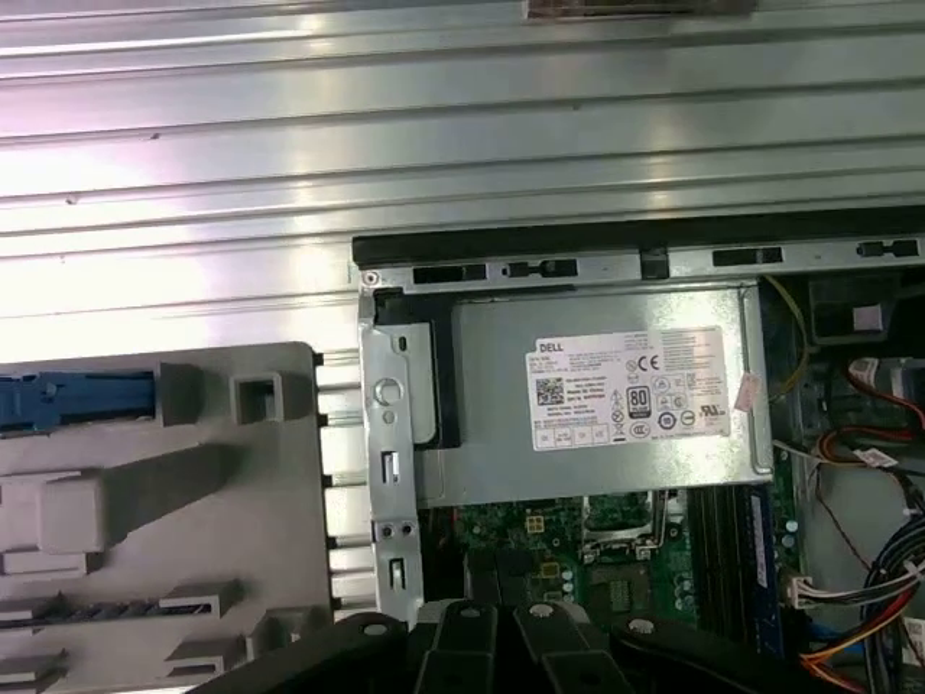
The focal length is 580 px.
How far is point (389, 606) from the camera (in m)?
0.20
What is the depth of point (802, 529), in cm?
36.8
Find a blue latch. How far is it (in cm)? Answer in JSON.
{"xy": [46, 401], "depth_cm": 23.9}
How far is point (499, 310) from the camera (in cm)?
21.9
